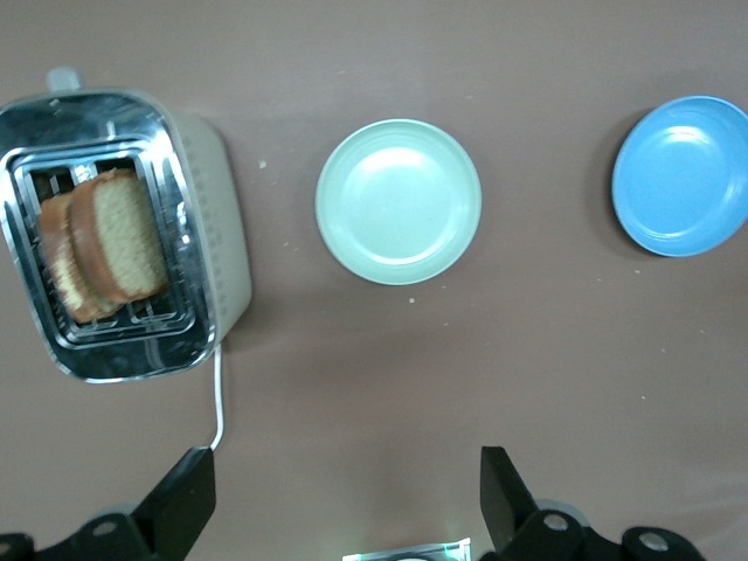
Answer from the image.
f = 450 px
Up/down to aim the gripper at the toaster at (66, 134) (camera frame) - Up
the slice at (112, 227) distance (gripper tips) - 294 mm
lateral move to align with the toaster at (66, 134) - Left by 237 mm
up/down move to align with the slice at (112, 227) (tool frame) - Up by 91 mm
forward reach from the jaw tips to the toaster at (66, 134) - 206 mm
